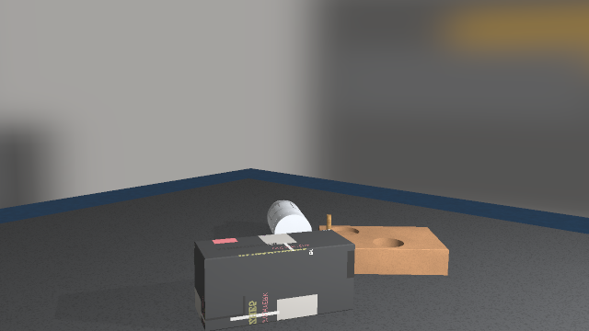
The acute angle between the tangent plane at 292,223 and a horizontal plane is 90°.
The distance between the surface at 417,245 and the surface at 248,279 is 9 in.
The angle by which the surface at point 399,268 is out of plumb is 0°.
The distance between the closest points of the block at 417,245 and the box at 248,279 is 2 in.
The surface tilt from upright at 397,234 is 89°.
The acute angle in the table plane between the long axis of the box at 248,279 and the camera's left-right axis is 20°.
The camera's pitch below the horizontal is 9°.
